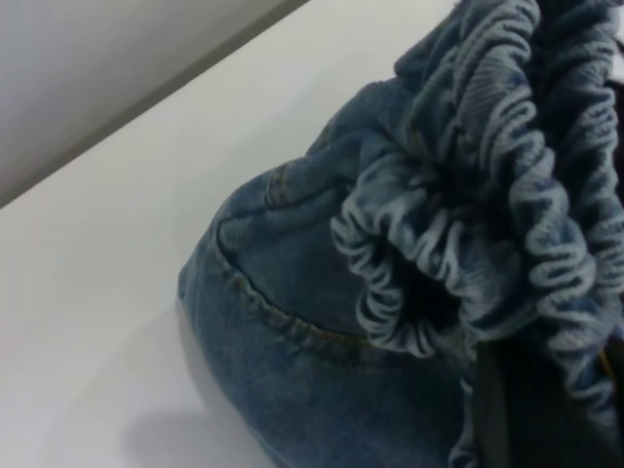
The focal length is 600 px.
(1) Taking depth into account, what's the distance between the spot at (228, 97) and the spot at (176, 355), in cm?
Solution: 23.3 centimetres.
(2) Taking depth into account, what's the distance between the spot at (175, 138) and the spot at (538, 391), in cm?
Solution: 43.2 centimetres.
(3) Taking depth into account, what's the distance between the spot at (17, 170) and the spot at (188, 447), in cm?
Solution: 32.0 centimetres.
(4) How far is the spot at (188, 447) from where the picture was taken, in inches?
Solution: 14.8 inches.
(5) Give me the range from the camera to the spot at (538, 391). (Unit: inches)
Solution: 4.0 inches.
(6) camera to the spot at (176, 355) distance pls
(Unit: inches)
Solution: 15.9 inches.
